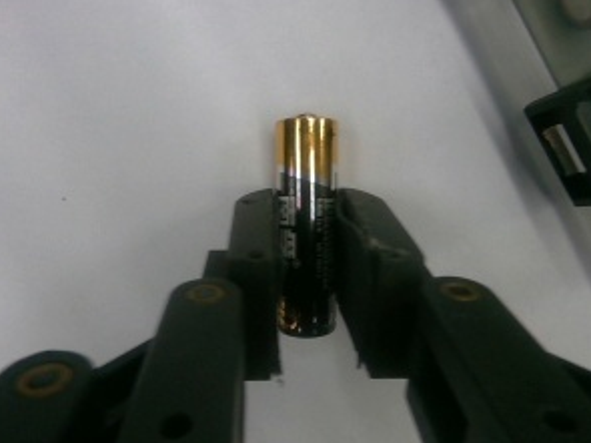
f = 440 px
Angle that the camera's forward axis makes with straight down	5 deg
